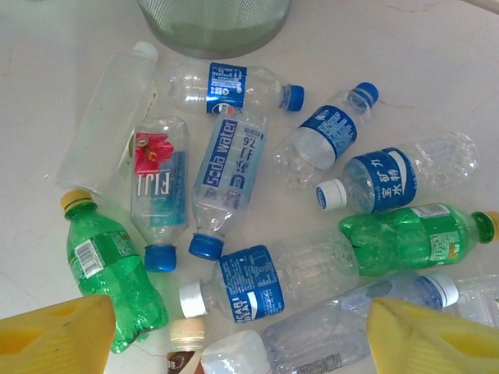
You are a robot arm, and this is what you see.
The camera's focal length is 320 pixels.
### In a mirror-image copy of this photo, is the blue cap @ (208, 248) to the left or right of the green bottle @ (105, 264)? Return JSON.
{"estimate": "left"}

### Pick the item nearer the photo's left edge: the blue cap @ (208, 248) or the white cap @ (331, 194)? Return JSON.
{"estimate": "the blue cap"}

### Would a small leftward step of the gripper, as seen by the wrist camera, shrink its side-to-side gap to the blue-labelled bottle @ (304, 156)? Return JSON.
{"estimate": "no"}

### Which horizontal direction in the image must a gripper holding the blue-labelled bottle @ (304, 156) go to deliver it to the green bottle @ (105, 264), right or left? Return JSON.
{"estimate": "left"}

